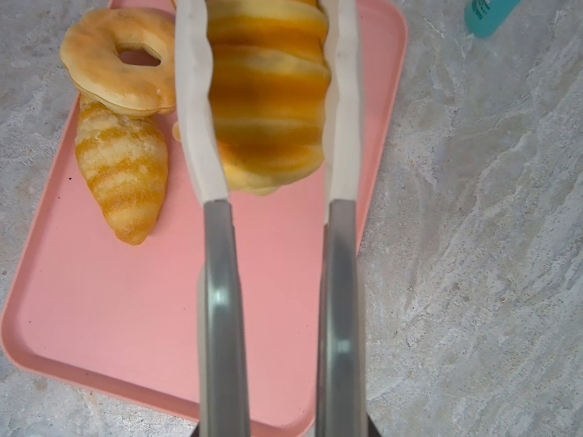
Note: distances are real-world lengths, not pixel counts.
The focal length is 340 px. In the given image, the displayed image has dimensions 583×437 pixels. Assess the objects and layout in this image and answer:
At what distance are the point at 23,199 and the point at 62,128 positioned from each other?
0.067 m

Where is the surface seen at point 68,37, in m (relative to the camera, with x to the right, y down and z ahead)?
(-0.168, -0.127, 0.260)

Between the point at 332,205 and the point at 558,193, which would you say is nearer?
the point at 332,205

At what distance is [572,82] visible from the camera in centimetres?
34.4

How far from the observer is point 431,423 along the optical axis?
0.289 metres

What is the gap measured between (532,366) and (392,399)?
129mm

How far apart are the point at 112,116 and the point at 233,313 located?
249mm

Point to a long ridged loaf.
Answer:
[267,66]

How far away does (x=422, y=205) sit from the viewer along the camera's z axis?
31.7 cm

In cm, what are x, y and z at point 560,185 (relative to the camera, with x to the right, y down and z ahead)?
(25.2, -2.8, 32.8)

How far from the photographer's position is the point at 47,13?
0.324 metres

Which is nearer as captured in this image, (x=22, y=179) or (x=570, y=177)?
(x=22, y=179)

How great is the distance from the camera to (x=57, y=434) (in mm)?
270

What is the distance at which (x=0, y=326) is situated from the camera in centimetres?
26.6

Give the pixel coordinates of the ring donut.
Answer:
(120, 61)

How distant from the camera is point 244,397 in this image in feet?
0.221

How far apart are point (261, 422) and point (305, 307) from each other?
0.095m

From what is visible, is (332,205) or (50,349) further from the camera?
(50,349)

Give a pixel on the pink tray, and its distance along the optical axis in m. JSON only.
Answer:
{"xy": [130, 302], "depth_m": 0.285}

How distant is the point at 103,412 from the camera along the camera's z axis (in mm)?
274
